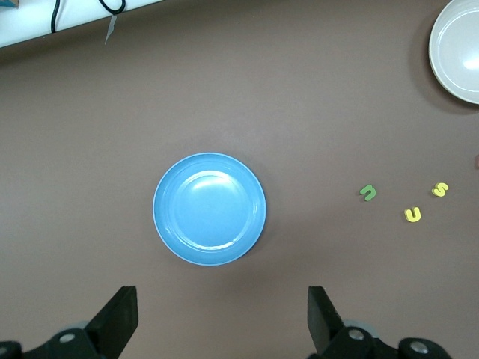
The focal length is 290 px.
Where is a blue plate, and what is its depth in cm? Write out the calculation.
Position in the image: (208, 200)
Opposite edges: (169, 248), (249, 169)
Size in the image = sqrt((249 - 169)**2 + (248 - 169)**2) = 112 px
Physical size ~ 19.8 cm
Depth = focal length * physical size / size in the image = 290 * 19.8 / 112 = 51.3 cm
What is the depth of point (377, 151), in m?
0.513
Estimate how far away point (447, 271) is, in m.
0.512
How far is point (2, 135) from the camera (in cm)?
54.1
